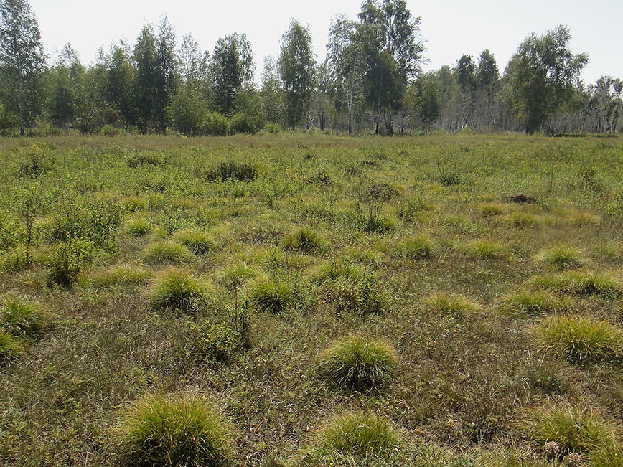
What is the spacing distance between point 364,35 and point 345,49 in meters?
4.11

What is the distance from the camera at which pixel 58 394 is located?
351 cm

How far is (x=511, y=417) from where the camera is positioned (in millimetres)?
3644

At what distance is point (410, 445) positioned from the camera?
3.15 m

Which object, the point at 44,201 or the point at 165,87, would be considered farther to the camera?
the point at 165,87

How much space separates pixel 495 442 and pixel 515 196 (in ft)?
35.7

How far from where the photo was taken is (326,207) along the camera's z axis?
10.4 metres

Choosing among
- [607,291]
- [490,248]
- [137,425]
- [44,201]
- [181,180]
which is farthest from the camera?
[181,180]

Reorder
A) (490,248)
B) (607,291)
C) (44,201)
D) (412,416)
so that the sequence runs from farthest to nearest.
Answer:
(44,201) > (490,248) > (607,291) > (412,416)

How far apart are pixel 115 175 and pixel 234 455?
12.9m

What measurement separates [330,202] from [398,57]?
42995 mm

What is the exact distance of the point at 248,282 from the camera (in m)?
5.85

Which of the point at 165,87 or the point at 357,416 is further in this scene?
the point at 165,87

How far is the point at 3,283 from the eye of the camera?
5.52 metres

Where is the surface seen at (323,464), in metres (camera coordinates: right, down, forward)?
(0.08, 1.74, 2.86)

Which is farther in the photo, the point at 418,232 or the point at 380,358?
the point at 418,232

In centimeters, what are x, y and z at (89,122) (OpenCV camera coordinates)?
(-2632, -1314, 4420)

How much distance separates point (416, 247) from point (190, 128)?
1646 inches

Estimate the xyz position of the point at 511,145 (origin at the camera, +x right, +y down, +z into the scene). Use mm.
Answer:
(13550, -5945, 27249)

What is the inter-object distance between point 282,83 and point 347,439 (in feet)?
189

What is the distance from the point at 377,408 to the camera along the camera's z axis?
3703 millimetres

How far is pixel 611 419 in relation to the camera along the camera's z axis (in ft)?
11.7

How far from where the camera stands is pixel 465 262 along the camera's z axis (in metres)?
7.52
